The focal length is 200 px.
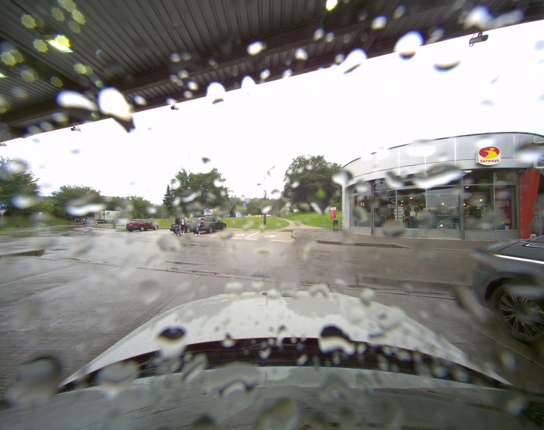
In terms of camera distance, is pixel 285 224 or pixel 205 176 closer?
pixel 285 224

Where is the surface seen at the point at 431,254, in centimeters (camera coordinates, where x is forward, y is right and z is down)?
(776, 593, 152)

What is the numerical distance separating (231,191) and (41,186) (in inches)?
1573

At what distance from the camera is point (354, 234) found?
1434cm

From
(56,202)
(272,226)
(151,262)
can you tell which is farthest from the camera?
(56,202)

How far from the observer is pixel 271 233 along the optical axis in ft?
58.3

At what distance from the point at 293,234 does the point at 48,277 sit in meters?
12.2

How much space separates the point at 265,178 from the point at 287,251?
15741 millimetres

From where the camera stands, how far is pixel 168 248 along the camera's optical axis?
10245 mm

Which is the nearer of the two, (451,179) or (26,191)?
(451,179)

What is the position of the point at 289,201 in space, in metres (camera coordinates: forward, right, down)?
(56.92, 3.81, -3.34)

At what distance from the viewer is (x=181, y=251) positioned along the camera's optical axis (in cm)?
943

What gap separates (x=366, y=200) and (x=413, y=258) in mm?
15625

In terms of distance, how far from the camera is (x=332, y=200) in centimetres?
4009

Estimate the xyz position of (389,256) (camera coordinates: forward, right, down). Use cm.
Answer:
(743, 414, 152)

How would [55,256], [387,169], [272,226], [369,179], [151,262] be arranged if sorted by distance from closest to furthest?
[151,262] < [55,256] < [387,169] < [369,179] < [272,226]

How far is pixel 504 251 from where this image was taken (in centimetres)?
261

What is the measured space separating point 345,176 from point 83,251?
17.0m

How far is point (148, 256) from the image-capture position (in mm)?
8136

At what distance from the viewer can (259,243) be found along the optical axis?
11243mm

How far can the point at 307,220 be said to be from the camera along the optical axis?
1152 inches

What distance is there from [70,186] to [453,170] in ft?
290

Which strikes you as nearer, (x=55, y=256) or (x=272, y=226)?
(x=55, y=256)
